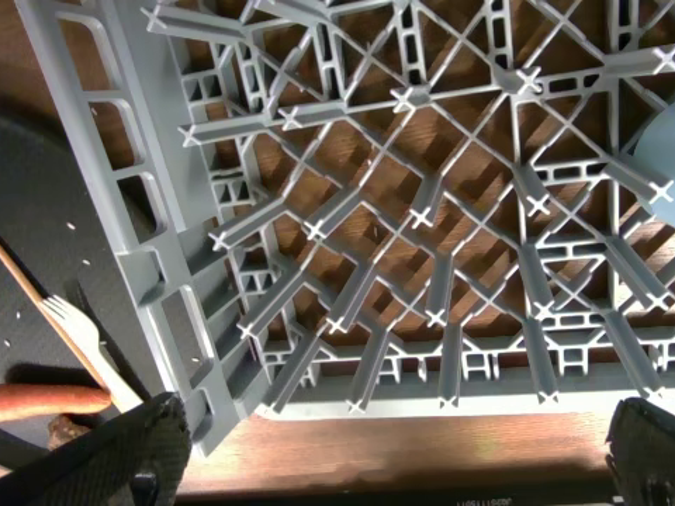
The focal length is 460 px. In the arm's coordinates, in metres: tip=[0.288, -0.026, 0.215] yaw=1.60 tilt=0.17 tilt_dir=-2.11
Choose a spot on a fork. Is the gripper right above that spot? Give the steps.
Fork: at (73, 321)
Spot straight below the gripper: (448, 198)
Gap right in the picture ≈ -0.312 m
Gap up in the picture ≈ -0.120 m
Picture right, in the arm's axes = (cos(yaw), sin(yaw)) = (cos(1.60), sin(1.60)) = (-0.029, 1.000)
Picture up, in the arm's axes = (-sin(yaw), cos(yaw)) = (-1.000, -0.029)
Move = gap right × picture right + gap up × picture up = -0.312 × (-0.029, 1.000) + (-0.120) × (-1.000, -0.029) = (0.129, -0.309) m
New position = tip + move = (0.288, -0.026) + (0.129, -0.309) = (0.417, -0.335) m
Distance to move = √(0.129² + (-0.309)²) = 0.335 m
Lined up (within 0.02 m)? 0.335 ≥ 0.02, so no
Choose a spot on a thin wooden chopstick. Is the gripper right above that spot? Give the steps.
Thin wooden chopstick: at (7, 262)
Spot straight below the gripper: (448, 198)
Gap right in the picture ≈ -0.361 m
Gap up in the picture ≈ -0.069 m
Picture right, in the arm's axes = (cos(yaw), sin(yaw)) = (cos(1.60), sin(1.60)) = (-0.029, 1.000)
Picture up, in the arm's axes = (-sin(yaw), cos(yaw)) = (-1.000, -0.029)
Move = gap right × picture right + gap up × picture up = -0.361 × (-0.029, 1.000) + (-0.069) × (-1.000, -0.029) = (0.079, -0.359) m
New position = tip + move = (0.288, -0.026) + (0.079, -0.359) = (0.367, -0.385) m
Distance to move = √(0.079² + (-0.359)²) = 0.368 m
Lined up (within 0.02 m)? 0.368 ≥ 0.02, so no
